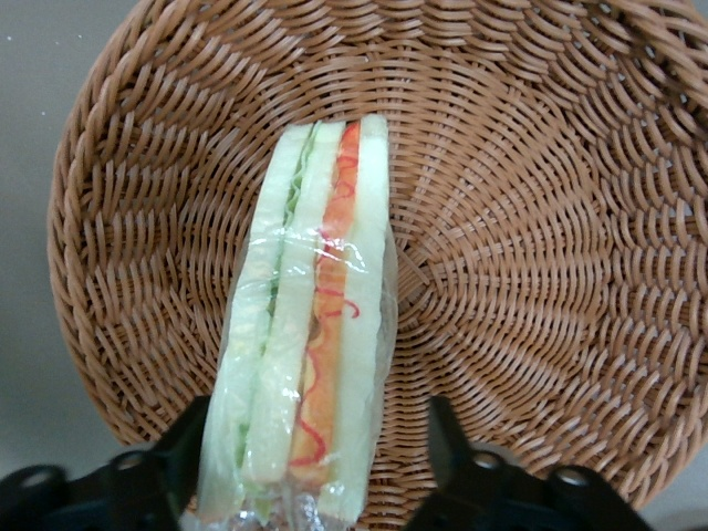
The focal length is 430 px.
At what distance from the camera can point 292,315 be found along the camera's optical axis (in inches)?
5.47

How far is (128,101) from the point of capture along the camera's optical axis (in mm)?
170

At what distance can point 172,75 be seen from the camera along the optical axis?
0.571 feet

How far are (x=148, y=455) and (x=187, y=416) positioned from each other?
22 mm

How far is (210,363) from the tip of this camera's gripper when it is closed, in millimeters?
100

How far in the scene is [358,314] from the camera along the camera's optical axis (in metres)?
0.140

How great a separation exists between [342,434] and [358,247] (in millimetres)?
61

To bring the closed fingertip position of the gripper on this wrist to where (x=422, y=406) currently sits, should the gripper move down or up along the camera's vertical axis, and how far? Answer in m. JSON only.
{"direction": "down", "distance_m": 0.021}

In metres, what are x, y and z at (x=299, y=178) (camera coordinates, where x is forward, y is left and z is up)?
(0.165, 0.022, 0.036)

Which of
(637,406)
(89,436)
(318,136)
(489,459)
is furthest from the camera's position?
(89,436)

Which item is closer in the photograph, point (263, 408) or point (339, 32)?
point (263, 408)

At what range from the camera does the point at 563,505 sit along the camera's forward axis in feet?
0.305

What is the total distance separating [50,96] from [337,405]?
8.58 inches

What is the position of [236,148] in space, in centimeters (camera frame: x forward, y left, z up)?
(20.7, 5.8, 5.9)

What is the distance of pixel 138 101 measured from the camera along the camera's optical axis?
0.175m

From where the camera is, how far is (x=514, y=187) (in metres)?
0.201

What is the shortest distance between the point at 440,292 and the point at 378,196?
0.258ft

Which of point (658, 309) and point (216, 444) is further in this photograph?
point (658, 309)

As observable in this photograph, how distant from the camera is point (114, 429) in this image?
0.664 feet

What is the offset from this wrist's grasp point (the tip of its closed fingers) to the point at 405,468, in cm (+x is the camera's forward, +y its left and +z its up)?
(7.3, -3.9, -5.7)

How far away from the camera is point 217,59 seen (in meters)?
0.178

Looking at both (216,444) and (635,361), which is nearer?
(216,444)

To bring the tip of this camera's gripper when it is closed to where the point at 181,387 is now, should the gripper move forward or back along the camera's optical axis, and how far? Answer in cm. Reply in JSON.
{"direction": "forward", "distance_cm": 6.0}

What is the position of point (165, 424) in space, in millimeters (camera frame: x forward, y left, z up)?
(212, 95, -76)

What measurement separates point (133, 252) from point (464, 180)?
16.3 cm

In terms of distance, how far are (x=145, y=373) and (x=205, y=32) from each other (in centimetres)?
15.9

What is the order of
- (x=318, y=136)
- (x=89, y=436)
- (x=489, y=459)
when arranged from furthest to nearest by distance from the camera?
(x=89, y=436), (x=318, y=136), (x=489, y=459)
